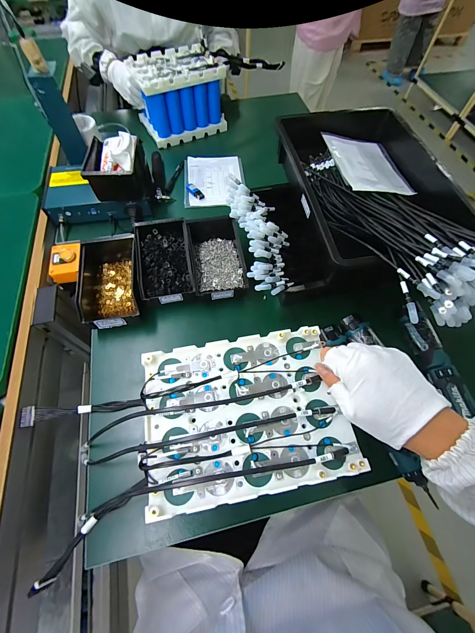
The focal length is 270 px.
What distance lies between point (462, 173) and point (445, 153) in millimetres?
221

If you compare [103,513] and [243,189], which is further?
[243,189]

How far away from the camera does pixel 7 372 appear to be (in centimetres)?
43.5

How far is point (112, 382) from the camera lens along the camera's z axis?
0.476 meters

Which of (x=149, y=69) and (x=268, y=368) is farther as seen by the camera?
(x=149, y=69)

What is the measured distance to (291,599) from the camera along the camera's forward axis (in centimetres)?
31.9

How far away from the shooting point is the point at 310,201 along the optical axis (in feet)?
1.550

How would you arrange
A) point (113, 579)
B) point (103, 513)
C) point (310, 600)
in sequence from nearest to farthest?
point (310, 600), point (103, 513), point (113, 579)

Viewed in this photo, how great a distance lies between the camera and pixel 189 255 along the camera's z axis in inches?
20.08

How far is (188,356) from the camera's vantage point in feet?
1.123

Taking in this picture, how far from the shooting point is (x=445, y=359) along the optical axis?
0.463m

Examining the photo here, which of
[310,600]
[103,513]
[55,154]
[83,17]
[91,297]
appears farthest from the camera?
[83,17]

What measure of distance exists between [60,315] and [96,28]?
0.918m

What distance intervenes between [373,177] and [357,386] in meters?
0.482

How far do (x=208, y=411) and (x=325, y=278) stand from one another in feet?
1.028

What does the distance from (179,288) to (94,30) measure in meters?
0.917

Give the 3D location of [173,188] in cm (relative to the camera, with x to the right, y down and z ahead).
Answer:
(-17.1, -34.2, 70.9)

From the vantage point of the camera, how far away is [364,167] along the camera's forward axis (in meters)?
0.576

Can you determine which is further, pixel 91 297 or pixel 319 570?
pixel 91 297

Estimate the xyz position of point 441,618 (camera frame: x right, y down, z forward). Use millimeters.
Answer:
(590, 875, 770)

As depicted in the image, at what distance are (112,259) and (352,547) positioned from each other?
69.1 cm

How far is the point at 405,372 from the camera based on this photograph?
284mm

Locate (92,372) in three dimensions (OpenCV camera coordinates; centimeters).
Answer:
(-26.3, 10.2, 48.0)
